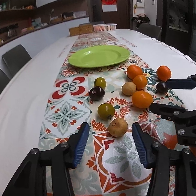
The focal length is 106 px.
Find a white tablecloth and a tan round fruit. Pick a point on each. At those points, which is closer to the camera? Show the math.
White tablecloth: at (25, 87), depth ≈ 27.0 cm
Tan round fruit: at (118, 127), depth ≈ 13.6 cm
Depths: 13.6 < 27.0
Answer: tan round fruit
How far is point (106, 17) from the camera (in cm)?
191.5
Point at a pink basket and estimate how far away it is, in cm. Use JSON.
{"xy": [104, 27], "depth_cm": 91.5}
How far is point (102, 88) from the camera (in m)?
0.198
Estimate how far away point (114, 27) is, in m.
0.961
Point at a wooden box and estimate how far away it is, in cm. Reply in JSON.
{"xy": [80, 30], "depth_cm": 92.3}
